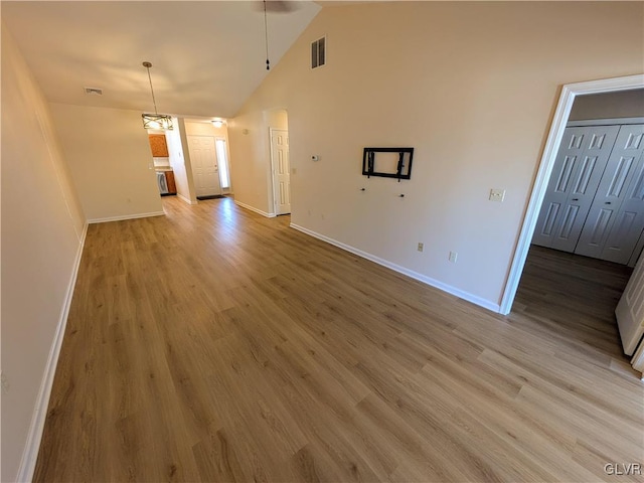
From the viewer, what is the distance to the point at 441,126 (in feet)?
8.62

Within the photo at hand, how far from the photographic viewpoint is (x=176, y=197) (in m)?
8.62

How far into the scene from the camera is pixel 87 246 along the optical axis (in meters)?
4.21

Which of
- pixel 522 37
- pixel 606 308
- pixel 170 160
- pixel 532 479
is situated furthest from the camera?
pixel 170 160

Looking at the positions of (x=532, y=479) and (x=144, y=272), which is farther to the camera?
(x=144, y=272)

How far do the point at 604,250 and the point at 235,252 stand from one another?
19.0ft

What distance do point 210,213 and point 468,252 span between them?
590cm

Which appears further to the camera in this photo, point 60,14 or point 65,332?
point 60,14

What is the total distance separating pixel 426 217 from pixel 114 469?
3.21 metres

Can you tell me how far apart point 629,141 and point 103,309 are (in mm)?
6861

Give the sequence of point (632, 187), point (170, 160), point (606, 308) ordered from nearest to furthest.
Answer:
point (606, 308)
point (632, 187)
point (170, 160)

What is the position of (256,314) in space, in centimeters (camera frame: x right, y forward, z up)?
(-65, 244, -72)

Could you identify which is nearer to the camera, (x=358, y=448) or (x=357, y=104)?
(x=358, y=448)

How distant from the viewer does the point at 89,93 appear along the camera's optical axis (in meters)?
4.58

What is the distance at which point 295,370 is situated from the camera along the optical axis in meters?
1.82

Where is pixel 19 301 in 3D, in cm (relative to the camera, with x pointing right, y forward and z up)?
(-193, 157, -38)

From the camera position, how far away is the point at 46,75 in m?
3.90

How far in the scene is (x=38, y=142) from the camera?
3.02m

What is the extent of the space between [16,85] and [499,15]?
483 centimetres

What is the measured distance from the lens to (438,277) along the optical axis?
300cm

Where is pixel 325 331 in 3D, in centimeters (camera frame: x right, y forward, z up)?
(3, 223, -81)

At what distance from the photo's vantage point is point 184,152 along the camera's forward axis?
266 inches

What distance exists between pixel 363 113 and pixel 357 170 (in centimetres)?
75
